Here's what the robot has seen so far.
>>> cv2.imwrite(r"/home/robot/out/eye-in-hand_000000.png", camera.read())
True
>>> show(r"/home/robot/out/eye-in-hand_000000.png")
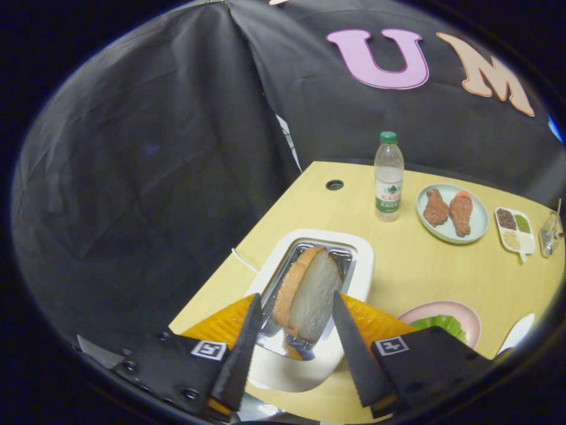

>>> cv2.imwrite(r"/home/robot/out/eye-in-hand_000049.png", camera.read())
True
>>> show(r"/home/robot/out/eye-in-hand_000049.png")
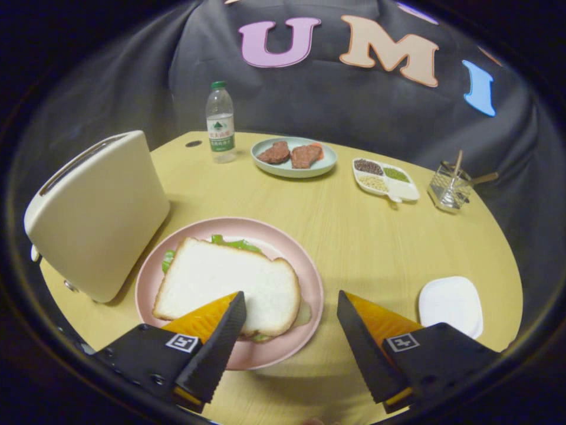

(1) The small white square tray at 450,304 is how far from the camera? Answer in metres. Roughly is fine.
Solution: Depth: 0.16 metres.
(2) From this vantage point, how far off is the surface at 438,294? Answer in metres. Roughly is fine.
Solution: Roughly 0.18 metres from the viewpoint.
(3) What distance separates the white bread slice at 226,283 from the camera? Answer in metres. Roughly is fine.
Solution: Roughly 0.17 metres from the viewpoint.
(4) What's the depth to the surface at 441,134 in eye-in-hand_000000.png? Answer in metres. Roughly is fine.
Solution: Maybe 0.44 metres.
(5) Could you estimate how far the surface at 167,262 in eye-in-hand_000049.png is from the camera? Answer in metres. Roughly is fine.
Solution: Somewhere near 0.20 metres.
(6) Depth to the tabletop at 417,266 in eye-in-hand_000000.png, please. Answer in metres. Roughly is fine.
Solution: The tabletop at 417,266 in eye-in-hand_000000.png sits about 0.30 metres away.
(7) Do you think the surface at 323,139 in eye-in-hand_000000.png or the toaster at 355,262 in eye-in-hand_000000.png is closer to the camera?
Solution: The closer one is the toaster at 355,262 in eye-in-hand_000000.png.
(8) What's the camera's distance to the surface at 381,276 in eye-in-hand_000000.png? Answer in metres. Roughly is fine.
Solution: About 0.31 metres from the camera.
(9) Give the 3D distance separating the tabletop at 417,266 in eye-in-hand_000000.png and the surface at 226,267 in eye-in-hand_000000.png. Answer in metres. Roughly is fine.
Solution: Roughly 0.42 metres.
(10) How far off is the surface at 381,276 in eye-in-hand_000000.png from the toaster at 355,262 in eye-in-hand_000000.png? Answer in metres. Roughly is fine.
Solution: approx 0.19 metres
